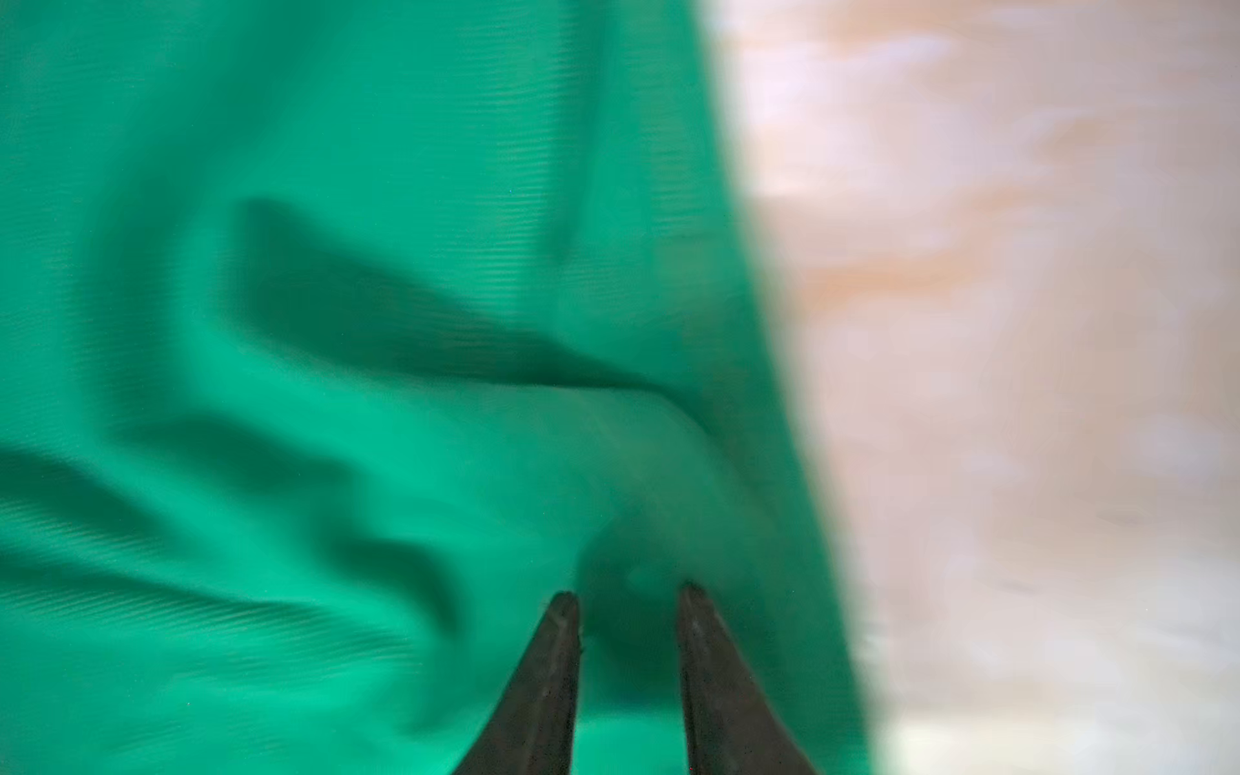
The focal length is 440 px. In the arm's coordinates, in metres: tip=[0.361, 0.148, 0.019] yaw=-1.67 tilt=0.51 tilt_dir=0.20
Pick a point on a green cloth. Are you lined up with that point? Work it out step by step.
Green cloth: pixel (286, 431)
Where the gripper would land: (627, 610)
Error right in the picture: about -0.075 m
Error up in the picture: about 0.041 m
Picture right, in the arm's axes = (cos(yaw), sin(yaw)) = (cos(-1.67), sin(-1.67)) = (-0.099, -0.995)
Picture up, in the arm's axes = (-sin(yaw), cos(yaw)) = (0.995, -0.099)
Move = error right * picture right + error up * picture up = -0.075 * (-0.099, -0.995) + 0.041 * (0.995, -0.099) = (0.048, 0.071) m
New position = tip + move = (0.361, 0.148) + (0.048, 0.071) = (0.409, 0.219) m
Length of the move = sqrt(0.048^2 + 0.071^2) = 0.086 m
Lined up (within 0.02 m)? 0.086 >= 0.02, so no
